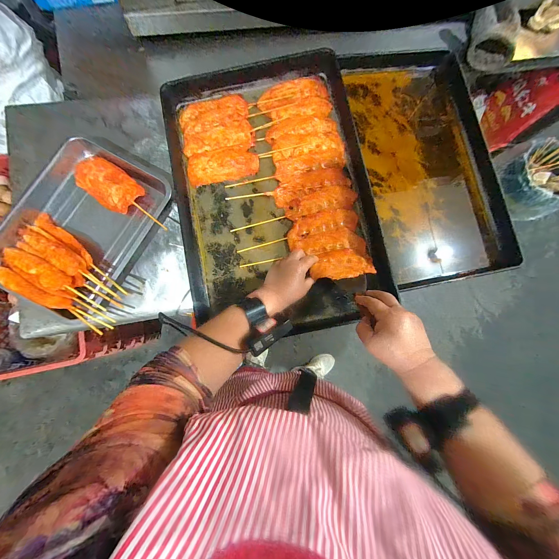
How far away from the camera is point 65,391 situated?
1192mm

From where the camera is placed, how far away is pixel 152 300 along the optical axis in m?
0.520

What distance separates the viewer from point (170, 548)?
0.433 ft

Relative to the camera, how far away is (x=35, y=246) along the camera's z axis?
0.489 metres

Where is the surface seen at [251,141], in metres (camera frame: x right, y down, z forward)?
(-0.065, -0.325, 0.553)

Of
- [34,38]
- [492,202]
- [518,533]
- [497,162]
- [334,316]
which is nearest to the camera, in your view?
[518,533]

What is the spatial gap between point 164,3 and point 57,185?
52.7cm

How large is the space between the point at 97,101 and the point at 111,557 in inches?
32.89

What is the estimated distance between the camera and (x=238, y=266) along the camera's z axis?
52.7 cm

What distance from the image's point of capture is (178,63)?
70.1 cm

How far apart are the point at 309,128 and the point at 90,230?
1.787 ft

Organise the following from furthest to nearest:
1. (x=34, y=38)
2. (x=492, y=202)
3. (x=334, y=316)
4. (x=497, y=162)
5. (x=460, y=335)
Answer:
(x=460, y=335)
(x=497, y=162)
(x=34, y=38)
(x=492, y=202)
(x=334, y=316)

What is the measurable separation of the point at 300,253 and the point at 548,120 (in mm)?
1616

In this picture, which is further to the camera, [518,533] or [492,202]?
[492,202]

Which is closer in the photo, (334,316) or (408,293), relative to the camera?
(334,316)

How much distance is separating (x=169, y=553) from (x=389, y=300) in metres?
0.343

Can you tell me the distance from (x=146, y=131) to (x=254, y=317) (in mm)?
549

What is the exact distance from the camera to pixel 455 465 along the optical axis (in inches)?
10.96

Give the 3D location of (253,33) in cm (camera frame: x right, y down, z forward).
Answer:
(-7.8, -75.4, 72.3)

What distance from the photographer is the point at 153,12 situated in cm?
59.1

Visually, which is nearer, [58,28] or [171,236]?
[171,236]

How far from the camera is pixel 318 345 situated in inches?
51.12

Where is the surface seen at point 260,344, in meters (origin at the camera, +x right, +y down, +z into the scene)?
(-0.027, 0.093, 0.336)
